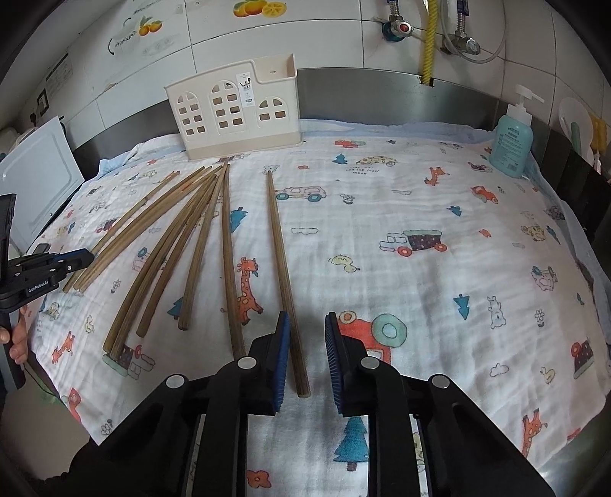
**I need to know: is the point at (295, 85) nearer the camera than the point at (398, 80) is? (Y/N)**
Y

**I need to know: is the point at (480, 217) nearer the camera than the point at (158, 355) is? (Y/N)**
N

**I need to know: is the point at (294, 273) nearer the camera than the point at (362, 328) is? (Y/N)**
N

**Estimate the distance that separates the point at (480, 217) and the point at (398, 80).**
about 31cm

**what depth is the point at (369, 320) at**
about 13cm

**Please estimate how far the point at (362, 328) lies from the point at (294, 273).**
about 6cm

